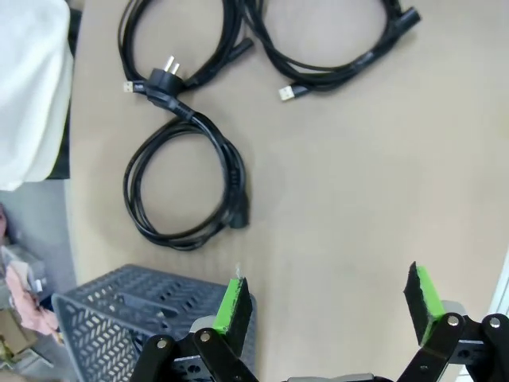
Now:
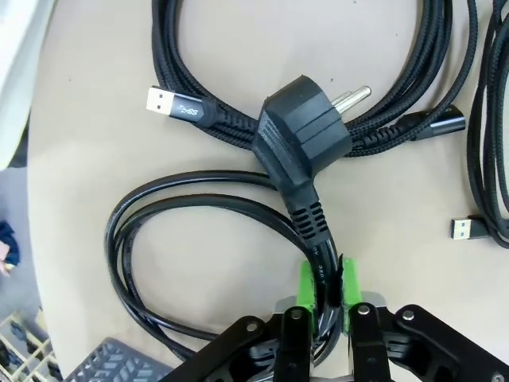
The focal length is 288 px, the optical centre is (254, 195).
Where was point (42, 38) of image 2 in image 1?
[71, 85]
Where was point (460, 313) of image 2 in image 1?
[329, 152]
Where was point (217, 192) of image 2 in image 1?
[162, 124]
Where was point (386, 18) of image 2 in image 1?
[211, 19]
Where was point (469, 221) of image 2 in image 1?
[289, 87]
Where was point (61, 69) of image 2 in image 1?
[84, 96]
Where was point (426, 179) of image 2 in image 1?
[253, 77]
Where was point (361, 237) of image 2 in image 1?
[232, 119]
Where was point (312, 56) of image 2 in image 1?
[185, 50]
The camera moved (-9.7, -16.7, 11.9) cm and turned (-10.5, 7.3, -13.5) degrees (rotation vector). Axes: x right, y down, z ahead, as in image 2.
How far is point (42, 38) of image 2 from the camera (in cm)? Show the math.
Match in image 1: (71, 85)
Lens distortion: too large to triangulate
Depth ≈ 15.7 cm
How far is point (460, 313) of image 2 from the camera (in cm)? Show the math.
Match in image 1: (329, 152)
Lens distortion: too large to triangulate
Depth ≈ 16.2 cm
